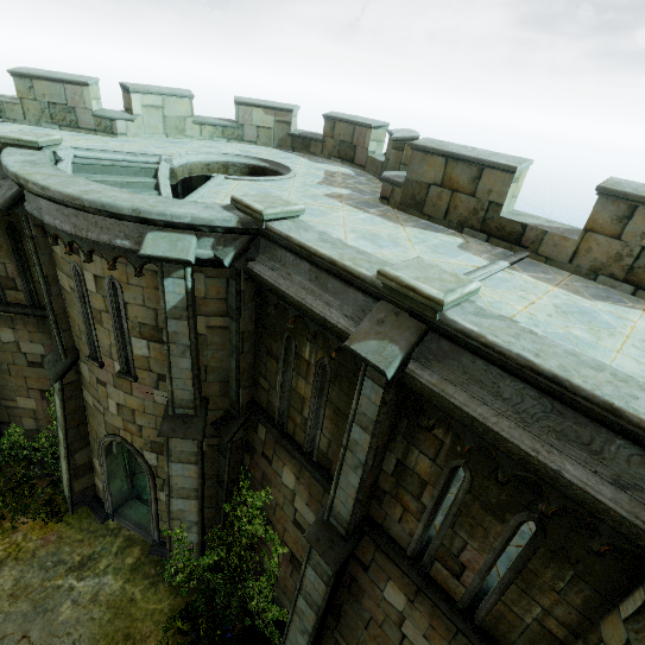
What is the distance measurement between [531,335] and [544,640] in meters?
4.09

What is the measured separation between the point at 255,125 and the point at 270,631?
15890 mm

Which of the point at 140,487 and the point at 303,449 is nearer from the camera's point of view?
the point at 303,449

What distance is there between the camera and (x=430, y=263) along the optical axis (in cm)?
508

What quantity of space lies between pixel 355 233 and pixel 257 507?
729 cm

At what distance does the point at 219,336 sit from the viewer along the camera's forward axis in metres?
8.12

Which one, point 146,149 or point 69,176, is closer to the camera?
point 69,176

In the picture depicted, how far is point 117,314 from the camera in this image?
26.6 ft

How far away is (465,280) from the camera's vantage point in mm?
4710

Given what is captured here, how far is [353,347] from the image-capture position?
16.0 ft

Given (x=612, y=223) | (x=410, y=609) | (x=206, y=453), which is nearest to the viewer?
(x=612, y=223)

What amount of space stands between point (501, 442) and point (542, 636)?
2.97 meters

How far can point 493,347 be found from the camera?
4.04m

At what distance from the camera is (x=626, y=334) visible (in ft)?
16.1

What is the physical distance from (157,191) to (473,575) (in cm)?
1075

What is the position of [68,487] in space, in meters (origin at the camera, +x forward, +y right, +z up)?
(11.58, -7.62, -4.94)

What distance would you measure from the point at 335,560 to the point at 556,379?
5.35 metres

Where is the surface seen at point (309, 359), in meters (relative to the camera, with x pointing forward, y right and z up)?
(7.02, -0.23, -0.67)

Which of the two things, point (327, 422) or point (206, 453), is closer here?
point (327, 422)

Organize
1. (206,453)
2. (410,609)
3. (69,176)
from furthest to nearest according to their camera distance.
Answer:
(206,453) > (69,176) > (410,609)

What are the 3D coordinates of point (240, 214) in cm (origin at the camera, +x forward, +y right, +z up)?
(665, -143, 190)

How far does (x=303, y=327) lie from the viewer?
6.87m

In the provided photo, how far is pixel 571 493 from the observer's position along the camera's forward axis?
12.5 feet
